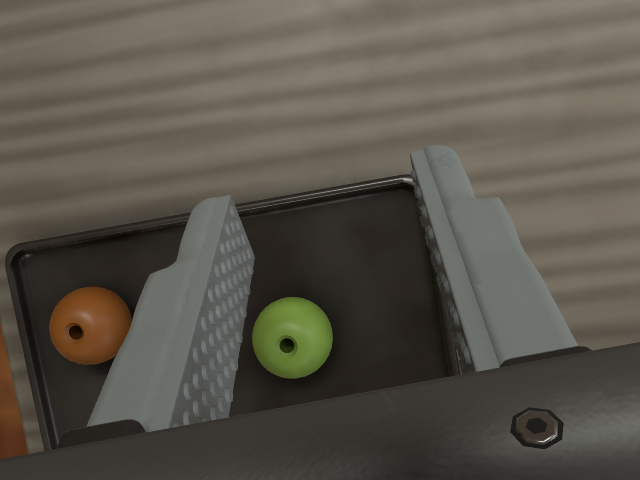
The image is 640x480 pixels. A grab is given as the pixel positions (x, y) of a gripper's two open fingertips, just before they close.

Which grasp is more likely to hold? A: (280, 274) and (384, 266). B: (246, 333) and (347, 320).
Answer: B

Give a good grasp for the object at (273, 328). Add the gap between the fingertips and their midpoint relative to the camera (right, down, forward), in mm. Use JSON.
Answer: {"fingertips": [[244, 294], [351, 367]], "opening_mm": 55, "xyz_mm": [-9, 38, 255]}

